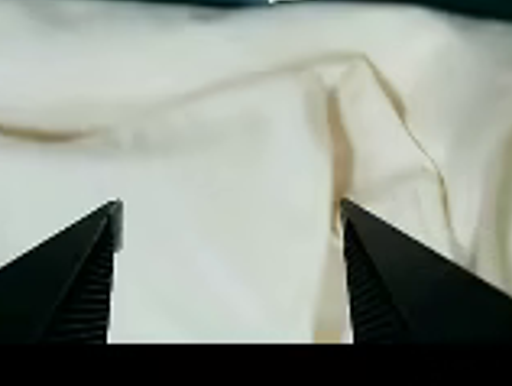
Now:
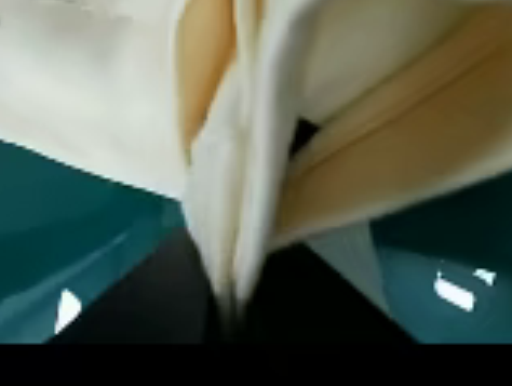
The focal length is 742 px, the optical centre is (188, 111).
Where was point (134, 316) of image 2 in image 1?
on the gripper
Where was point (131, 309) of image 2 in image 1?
on the gripper
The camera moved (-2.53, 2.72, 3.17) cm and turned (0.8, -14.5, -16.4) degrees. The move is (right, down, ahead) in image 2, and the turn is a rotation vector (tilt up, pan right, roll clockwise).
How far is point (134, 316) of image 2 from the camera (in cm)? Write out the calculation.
Match in image 1: it moves with the camera, so can't triangulate
Depth: about 11.2 cm
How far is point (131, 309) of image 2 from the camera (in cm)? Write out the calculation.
Match in image 1: it moves with the camera, so can't triangulate
Depth: about 11.5 cm
